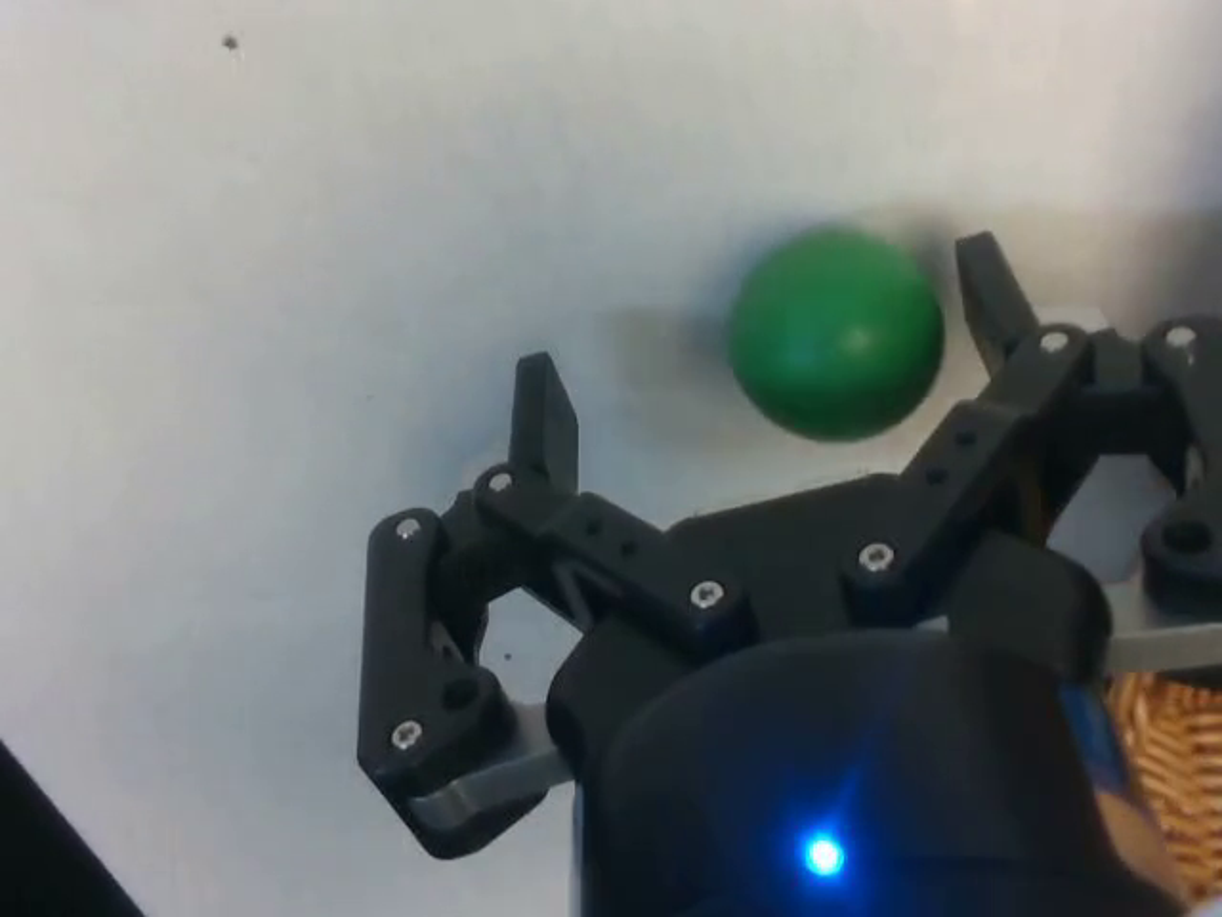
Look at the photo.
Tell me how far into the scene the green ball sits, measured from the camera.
Approx. 8.5 inches
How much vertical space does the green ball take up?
Approx. 1.9 inches
